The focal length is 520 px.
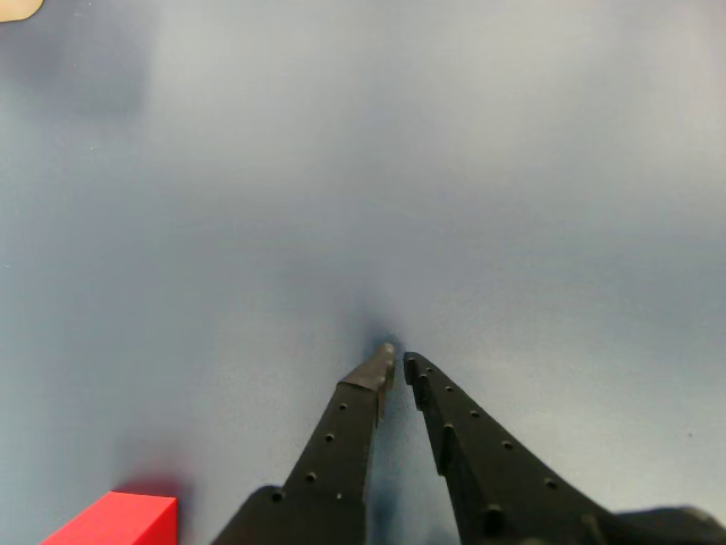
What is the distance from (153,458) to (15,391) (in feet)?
0.177

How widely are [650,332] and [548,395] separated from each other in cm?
4.3

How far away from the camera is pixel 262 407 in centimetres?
13.9

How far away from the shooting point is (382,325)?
0.145 metres

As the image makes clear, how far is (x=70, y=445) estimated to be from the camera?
13.4 centimetres

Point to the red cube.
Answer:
[114, 519]

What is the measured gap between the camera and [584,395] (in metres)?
0.143

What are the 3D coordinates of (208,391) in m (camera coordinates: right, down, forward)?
(-0.041, 0.038, 0.139)

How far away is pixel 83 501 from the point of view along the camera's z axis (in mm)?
132

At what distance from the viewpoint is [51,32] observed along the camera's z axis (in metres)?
0.152

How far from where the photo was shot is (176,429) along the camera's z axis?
5.39 inches

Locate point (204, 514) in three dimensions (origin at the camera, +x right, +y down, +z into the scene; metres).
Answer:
(-0.044, 0.076, 0.134)

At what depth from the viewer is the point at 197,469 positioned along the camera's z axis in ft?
0.445

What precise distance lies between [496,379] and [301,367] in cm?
5.6

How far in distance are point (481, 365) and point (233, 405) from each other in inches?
2.84
